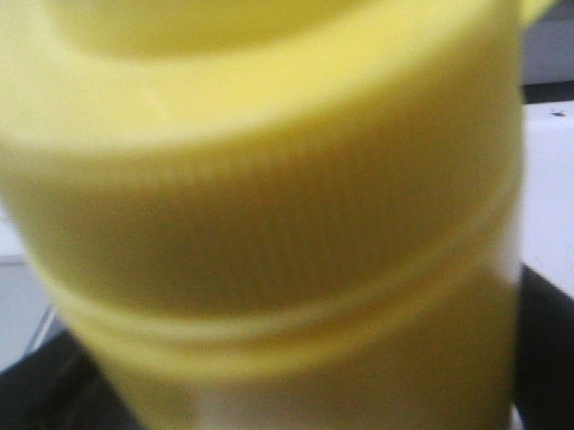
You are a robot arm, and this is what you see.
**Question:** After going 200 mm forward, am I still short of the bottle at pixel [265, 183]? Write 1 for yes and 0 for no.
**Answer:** 0

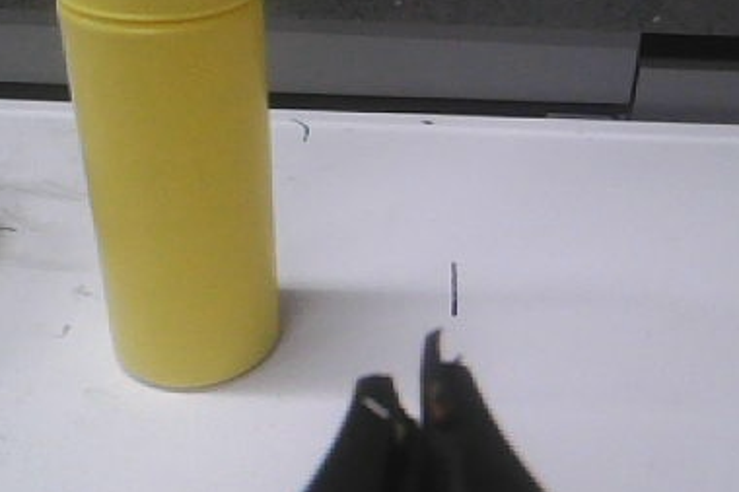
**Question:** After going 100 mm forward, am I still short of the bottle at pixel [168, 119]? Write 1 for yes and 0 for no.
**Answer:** 1

